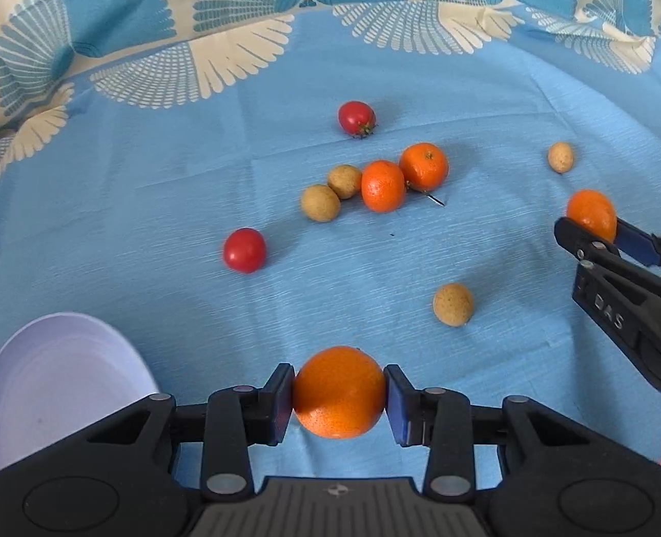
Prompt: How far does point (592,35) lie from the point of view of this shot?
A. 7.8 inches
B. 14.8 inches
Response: B. 14.8 inches

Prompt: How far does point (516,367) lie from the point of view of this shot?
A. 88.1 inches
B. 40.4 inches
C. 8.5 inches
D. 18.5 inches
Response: C. 8.5 inches

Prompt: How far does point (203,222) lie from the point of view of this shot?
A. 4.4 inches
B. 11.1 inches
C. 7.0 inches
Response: B. 11.1 inches

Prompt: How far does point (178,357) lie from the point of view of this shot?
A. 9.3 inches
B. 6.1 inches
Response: A. 9.3 inches

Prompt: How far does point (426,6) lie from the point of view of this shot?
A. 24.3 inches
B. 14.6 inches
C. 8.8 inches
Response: B. 14.6 inches

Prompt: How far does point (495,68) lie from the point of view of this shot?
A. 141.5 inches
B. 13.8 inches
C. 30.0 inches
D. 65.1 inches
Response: B. 13.8 inches

